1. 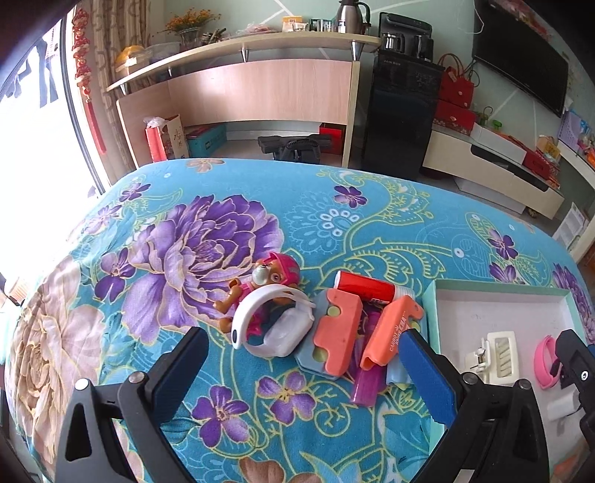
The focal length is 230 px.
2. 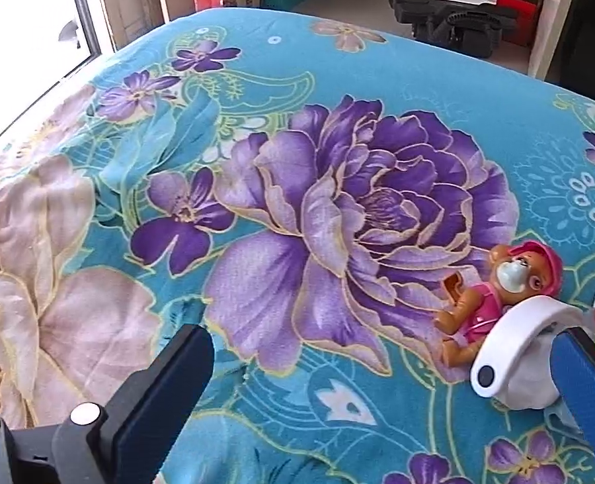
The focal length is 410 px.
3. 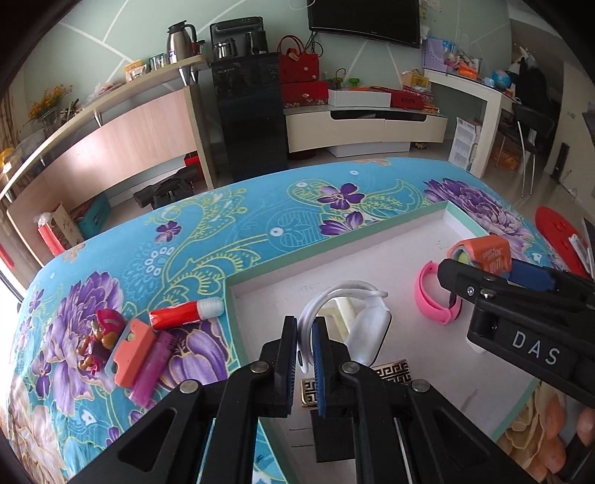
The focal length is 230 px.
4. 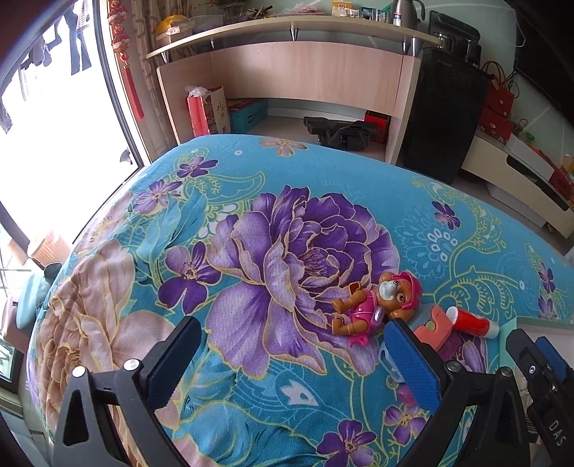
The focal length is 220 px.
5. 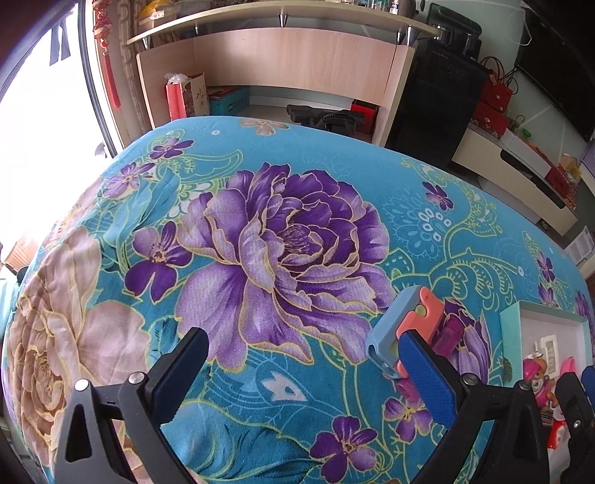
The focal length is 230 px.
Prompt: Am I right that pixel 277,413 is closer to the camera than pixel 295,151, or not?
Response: yes

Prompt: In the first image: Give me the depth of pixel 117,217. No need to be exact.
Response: Somewhere near 27cm.

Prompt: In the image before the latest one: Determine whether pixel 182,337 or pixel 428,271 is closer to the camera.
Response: Going with pixel 182,337.

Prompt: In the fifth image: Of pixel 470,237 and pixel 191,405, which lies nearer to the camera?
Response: Pixel 191,405 is the nearer one.

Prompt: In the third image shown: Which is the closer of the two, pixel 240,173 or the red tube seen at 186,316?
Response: The red tube seen at 186,316 is closest.

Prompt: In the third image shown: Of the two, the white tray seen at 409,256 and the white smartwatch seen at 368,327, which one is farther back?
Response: The white tray is deeper.

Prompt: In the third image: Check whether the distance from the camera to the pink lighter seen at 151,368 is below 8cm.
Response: no

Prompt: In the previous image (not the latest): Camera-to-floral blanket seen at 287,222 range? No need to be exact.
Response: About 23cm.

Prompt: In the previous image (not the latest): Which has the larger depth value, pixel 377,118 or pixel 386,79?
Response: Pixel 377,118, by depth.

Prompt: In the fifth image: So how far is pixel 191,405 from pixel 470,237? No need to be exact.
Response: Somewhere around 31cm.

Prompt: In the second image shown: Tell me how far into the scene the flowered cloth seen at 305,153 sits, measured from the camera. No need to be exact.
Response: Depth: 27cm.

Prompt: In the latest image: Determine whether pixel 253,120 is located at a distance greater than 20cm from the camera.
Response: yes

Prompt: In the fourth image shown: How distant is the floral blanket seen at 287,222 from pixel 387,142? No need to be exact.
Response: Close to 114cm.

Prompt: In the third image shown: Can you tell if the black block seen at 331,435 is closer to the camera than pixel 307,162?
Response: yes

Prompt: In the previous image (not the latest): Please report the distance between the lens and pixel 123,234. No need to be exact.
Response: The camera is 22cm from pixel 123,234.

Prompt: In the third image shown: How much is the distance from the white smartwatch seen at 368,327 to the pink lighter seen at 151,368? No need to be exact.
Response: Close to 19cm.

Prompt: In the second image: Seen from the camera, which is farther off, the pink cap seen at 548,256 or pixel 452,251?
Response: That's pixel 452,251.

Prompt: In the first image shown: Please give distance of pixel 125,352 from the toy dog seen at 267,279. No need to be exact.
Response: I get 15cm.

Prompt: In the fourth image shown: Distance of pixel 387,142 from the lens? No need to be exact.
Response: Roughly 104cm from the viewpoint.

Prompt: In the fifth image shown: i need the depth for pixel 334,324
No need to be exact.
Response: Looks like 16cm.

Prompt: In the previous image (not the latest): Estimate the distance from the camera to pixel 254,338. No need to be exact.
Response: 17cm from the camera.

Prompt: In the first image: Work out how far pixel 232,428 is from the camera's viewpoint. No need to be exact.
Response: 13cm.

